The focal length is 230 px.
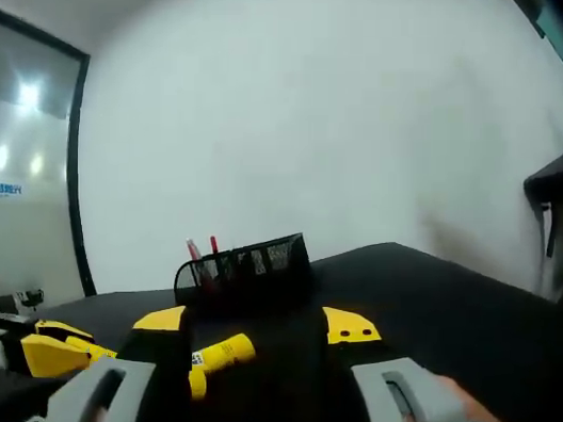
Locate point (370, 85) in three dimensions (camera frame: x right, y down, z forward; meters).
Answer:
(0.282, -0.378, 0.579)

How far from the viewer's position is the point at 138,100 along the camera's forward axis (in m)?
0.73

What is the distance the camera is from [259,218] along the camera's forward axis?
0.64 metres

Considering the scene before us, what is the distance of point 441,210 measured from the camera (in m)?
0.54

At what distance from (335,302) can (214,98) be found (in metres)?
0.69

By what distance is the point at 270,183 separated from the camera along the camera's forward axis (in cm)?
63.5

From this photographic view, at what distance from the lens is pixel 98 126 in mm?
771

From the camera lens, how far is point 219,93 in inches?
26.19

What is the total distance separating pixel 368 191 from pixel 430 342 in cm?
50.1

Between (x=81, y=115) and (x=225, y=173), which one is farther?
(x=81, y=115)

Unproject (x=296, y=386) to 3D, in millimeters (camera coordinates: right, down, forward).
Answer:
(16, 133, 134)

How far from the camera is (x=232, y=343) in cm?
18.3

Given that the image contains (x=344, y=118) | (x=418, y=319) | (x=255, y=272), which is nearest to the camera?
(x=418, y=319)

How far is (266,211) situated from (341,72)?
494 mm

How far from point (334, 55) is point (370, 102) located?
20.3cm

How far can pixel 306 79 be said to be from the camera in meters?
0.62

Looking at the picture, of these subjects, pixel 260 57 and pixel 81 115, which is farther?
pixel 81 115
